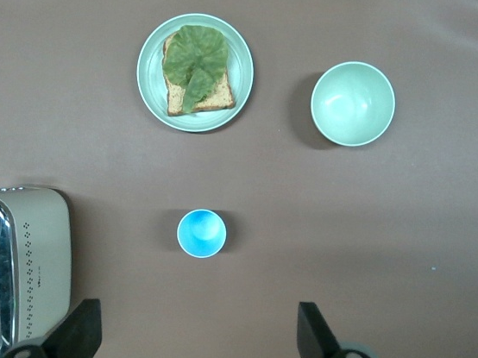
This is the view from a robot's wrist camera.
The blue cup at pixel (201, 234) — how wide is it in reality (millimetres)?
about 83 mm

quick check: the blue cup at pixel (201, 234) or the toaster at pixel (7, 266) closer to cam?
the toaster

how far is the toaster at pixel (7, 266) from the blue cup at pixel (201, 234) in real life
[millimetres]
about 292 mm

